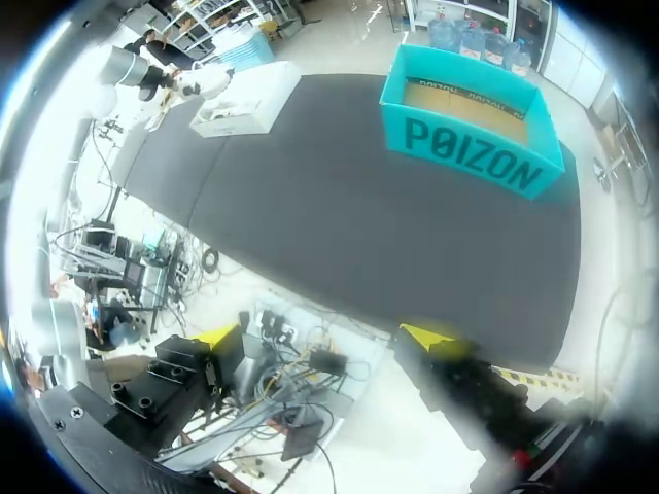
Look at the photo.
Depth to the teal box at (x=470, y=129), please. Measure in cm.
27.8

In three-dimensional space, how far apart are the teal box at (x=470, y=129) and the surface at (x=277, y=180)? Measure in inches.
18.8

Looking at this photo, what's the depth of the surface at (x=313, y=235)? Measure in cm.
49.5

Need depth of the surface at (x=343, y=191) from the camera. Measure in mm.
490

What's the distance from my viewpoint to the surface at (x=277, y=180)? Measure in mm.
558

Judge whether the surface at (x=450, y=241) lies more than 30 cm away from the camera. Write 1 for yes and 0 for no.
1

